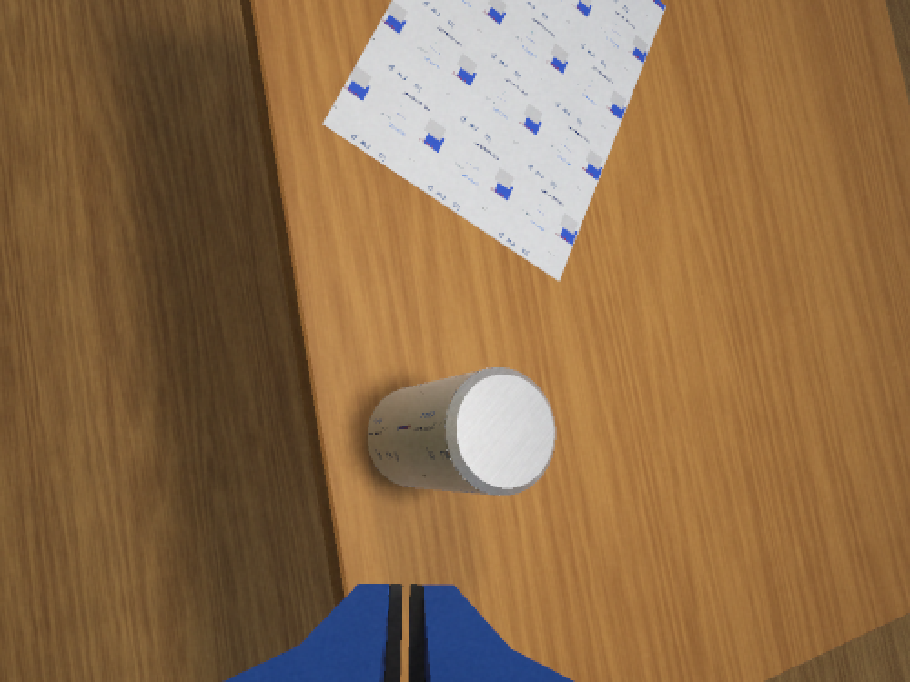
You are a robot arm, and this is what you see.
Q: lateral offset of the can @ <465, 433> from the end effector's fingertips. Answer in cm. 2.6 right
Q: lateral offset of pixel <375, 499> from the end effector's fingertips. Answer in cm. 2.4 left
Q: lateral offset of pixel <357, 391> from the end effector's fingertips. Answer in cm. 3.6 left
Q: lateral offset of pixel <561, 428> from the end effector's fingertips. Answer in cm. 11.1 right
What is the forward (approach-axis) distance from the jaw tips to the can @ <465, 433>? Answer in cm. 23.4
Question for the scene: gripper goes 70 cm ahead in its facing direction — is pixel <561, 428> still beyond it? Nope
